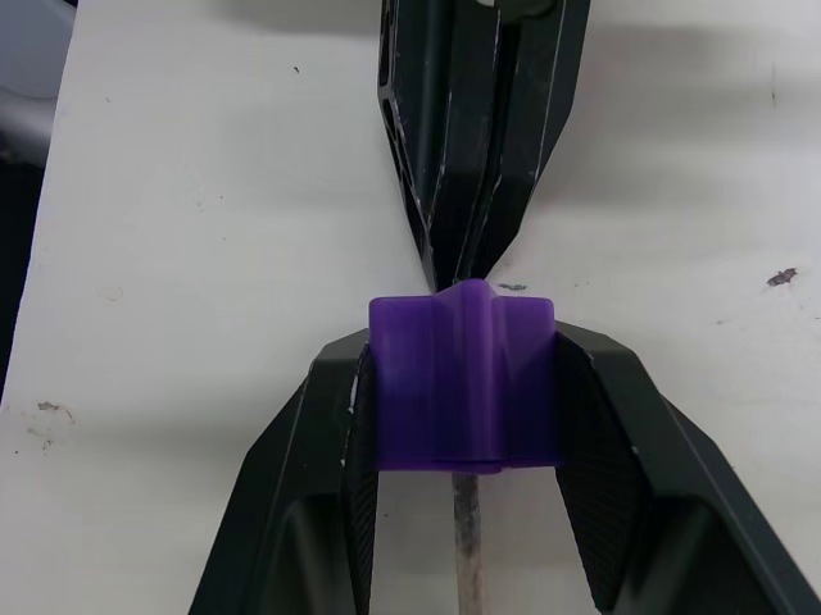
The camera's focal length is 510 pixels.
Any idea how wide the purple block is?
=> 2.9 cm.
